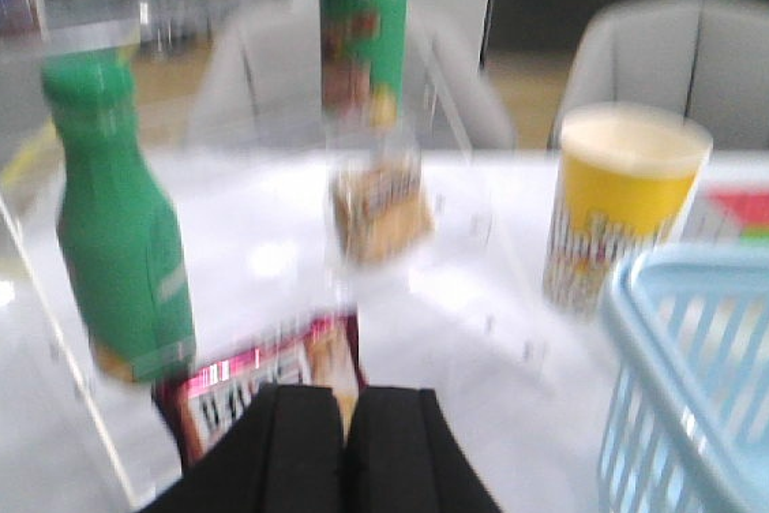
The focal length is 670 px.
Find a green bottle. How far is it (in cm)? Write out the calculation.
Location: (119, 236)
Endpoints: (57, 233), (167, 201)
Span in pixels = sqrt((167 - 57)**2 + (233 - 201)**2) = 115 px
Real span ~ 5.9 cm
Distance from the camera = focal length * real span / span in pixels = 670 * 5.9 / 115 = 34.4 cm
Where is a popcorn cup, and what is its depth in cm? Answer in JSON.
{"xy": [657, 145], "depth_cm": 57.9}
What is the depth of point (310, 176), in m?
0.876
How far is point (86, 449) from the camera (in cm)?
51.4
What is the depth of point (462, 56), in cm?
101.7
